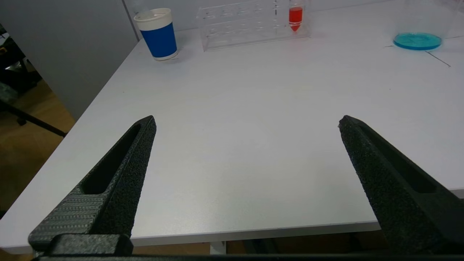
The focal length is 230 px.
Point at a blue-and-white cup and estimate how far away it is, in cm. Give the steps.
Location: (153, 20)
Endpoints: (143, 37), (173, 32)
Size in the image = √((173 - 143)² + (37 - 32)²) = 30 px
Real size ≈ 6.4 cm
Depth = focal length · real size / size in the image = 230 · 6.4 / 30 = 49.1 cm
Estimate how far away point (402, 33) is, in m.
0.431
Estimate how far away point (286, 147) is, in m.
0.281
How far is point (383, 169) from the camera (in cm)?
8.4
